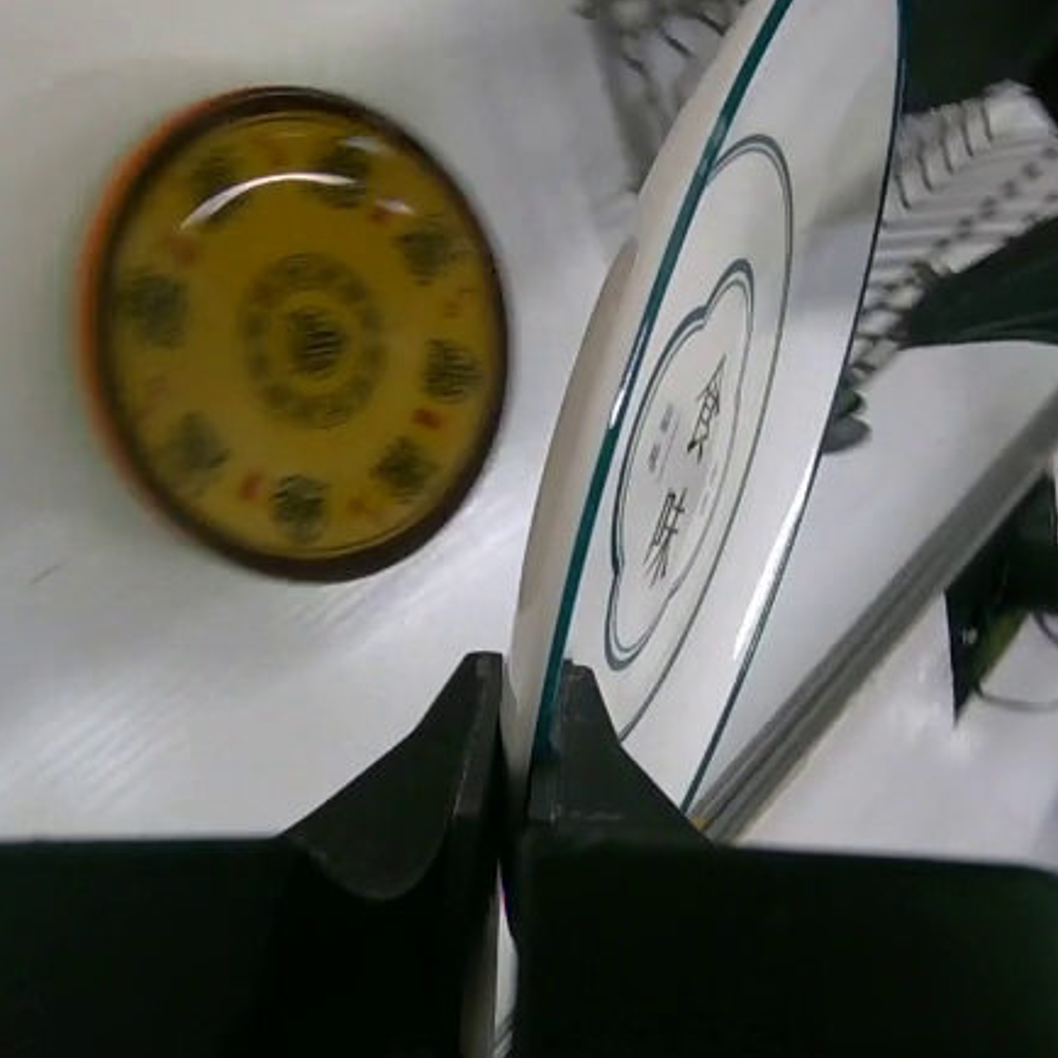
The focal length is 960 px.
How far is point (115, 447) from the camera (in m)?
0.261
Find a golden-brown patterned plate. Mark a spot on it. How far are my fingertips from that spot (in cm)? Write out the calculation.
Where the fingertips would meet: pixel (521, 682), depth ≈ 14.9 cm
Golden-brown patterned plate: pixel (293, 315), depth ≈ 30.0 cm
Forward = object depth − fingertip depth = 30.0 − 14.9 = 15.1 cm
Right of the fingertips ≈ -7.8 cm
Down from the fingertips ≈ -9.8 cm
Distance = √(forward² + right² + down²) = √(15.1² + (-7.8)² + (-9.8)²) = 19.6 cm
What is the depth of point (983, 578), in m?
0.732
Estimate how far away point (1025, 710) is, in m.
0.867
